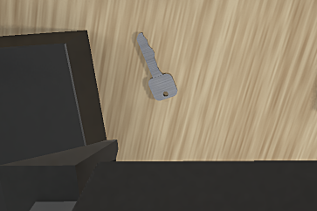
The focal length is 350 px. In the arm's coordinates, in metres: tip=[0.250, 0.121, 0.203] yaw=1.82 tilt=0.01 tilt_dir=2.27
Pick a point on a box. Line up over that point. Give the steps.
Box: at (2, 115)
Going straight down, the gripper lands at: (220, 61)
Gap right in the image ≈ -0.140 m
Gap up in the image ≈ -0.022 m
Image right, in the arm's axes = (cos(yaw), sin(yaw)) = (cos(1.82), sin(1.82)) = (-0.247, 0.969)
Image up, in the arm's axes = (-sin(yaw), cos(yaw)) = (-0.969, -0.247)
Move = gap right * image right + gap up * image up = -0.140 * (-0.247, 0.969) + (-0.022) * (-0.969, -0.247) = (0.056, -0.130) m
Goal = tip + move = (0.250, 0.121) + (0.056, -0.130) = (0.306, -0.009) m
Length of the move = sqrt(0.056^2 + (-0.130)^2) = 0.142 m
Lined up before the move (within 0.02 m)? 0.142 >= 0.02, so no
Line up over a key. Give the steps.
Key: at (158, 78)
Going straight down, the gripper lands at: (220, 61)
Gap right in the image ≈ -0.045 m
Gap up in the image ≈ -0.011 m
Image right, in the arm's axes = (cos(yaw), sin(yaw)) = (cos(1.82), sin(1.82)) = (-0.247, 0.969)
Image up, in the arm's axes = (-sin(yaw), cos(yaw)) = (-0.969, -0.247)
Move = gap right * image right + gap up * image up = -0.045 * (-0.247, 0.969) + (-0.011) * (-0.969, -0.247) = (0.022, -0.041) m
Goal = tip + move = (0.250, 0.121) + (0.022, -0.041) = (0.272, 0.080) m
Length of the move = sqrt(0.022^2 + (-0.041)^2) = 0.047 m
Lined up before the move (within 0.02 m)? 0.047 >= 0.02, so no
